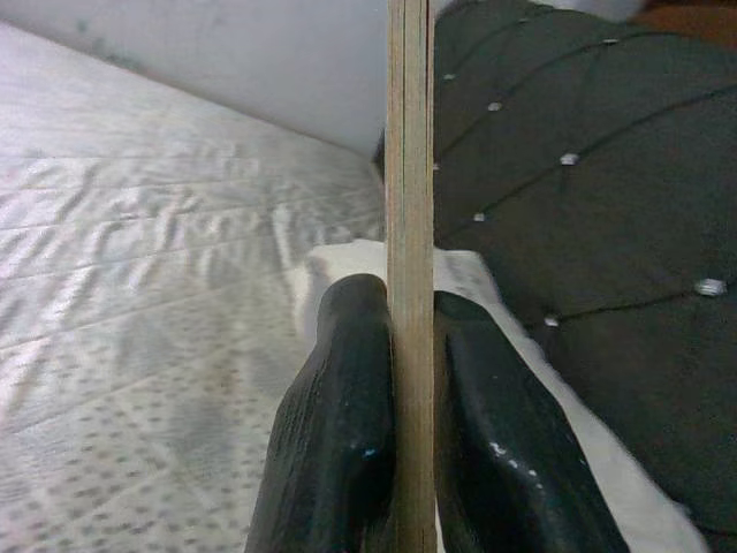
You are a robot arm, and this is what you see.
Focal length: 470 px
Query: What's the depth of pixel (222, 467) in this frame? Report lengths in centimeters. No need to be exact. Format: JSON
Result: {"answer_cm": 47}
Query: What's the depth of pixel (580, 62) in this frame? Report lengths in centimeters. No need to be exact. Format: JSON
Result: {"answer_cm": 76}
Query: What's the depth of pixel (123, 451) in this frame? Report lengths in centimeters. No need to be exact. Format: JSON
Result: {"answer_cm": 44}
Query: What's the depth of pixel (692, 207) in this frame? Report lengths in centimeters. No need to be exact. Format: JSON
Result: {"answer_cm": 52}
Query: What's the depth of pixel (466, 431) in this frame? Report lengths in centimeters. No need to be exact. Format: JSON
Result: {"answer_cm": 6}
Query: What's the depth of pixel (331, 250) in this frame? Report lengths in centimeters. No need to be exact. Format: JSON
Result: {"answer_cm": 71}
